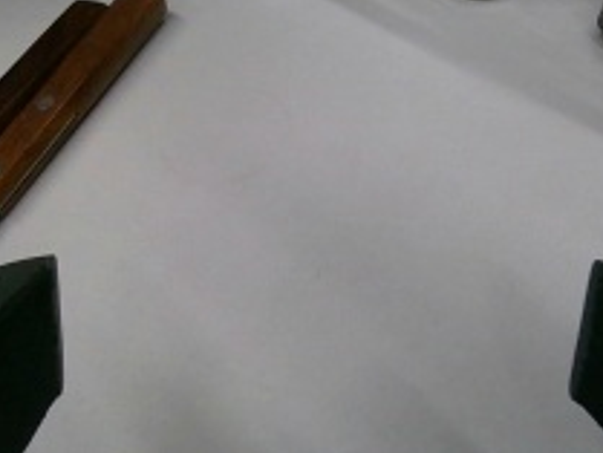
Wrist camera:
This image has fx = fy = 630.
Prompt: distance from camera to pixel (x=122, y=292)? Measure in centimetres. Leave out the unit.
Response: 15.1

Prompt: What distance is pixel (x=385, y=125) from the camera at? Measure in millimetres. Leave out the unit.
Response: 179

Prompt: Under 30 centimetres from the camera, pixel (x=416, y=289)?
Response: Yes.

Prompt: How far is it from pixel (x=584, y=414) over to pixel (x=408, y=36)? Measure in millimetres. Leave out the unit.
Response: 125

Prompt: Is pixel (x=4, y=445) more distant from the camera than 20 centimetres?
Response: No.

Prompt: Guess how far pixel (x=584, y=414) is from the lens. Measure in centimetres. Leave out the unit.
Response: 12.5

